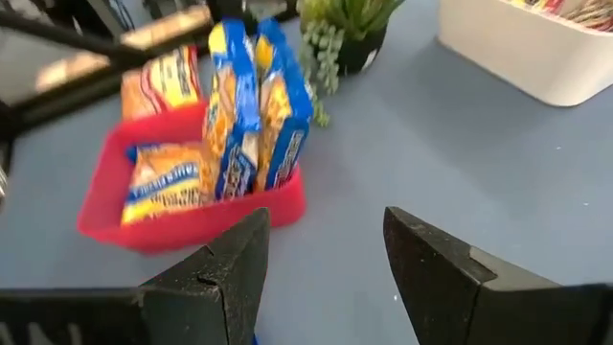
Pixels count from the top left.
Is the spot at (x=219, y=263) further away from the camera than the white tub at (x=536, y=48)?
No.
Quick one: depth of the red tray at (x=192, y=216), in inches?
9 in.
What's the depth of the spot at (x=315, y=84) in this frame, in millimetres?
363 mm.
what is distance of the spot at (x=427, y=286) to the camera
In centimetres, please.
8 cm.
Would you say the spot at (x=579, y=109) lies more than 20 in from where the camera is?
No.
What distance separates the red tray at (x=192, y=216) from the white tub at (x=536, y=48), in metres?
0.33 m.
